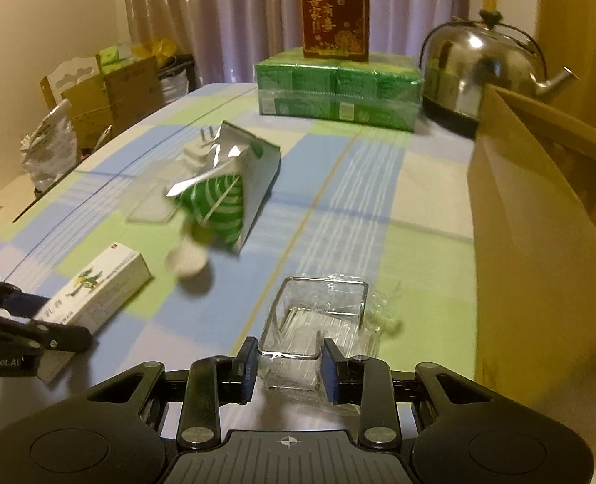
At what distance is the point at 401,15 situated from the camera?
1.055m

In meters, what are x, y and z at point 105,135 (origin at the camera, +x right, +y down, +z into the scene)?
(-0.727, -0.425, 0.979)

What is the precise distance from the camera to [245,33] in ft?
4.153

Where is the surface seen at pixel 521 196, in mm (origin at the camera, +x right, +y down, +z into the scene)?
(137, -31, 154)

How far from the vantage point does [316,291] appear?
0.521 feet

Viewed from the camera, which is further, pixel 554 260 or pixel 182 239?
pixel 182 239

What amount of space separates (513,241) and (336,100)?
0.371 meters

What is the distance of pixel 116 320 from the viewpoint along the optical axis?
202mm

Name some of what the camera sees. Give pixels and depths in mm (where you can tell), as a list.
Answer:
- foil pouch [226, 190]: 265 mm
- clear plastic box [317, 315]
- cardboard container [539, 216]: 125 mm

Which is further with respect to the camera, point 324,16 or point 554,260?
point 324,16

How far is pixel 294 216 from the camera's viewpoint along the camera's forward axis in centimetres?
29.2

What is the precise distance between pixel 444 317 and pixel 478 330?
2.8cm

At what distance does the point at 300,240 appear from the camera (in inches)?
10.47

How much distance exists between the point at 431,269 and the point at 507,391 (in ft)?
0.447

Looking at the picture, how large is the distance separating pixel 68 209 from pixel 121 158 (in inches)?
5.19

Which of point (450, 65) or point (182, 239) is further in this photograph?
point (450, 65)

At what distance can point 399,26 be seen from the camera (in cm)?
109.4

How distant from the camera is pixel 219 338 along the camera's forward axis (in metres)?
0.194
